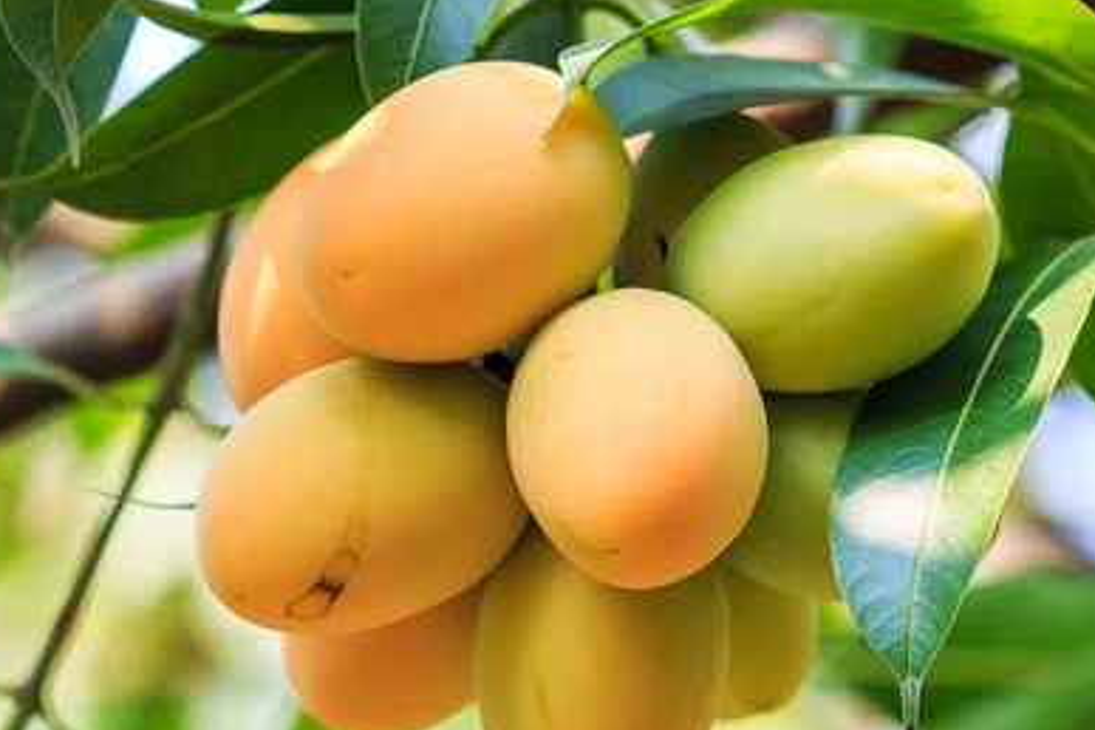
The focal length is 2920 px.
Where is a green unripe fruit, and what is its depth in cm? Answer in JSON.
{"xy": [838, 258], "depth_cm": 49.3}
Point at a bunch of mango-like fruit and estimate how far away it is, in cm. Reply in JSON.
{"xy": [581, 437], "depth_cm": 48.0}
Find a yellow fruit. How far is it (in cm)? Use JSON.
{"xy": [462, 213], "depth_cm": 49.1}
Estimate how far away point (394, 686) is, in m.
0.547
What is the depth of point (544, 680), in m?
0.509
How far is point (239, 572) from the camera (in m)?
0.504
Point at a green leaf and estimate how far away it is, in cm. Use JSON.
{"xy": [923, 12], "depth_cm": 53.1}
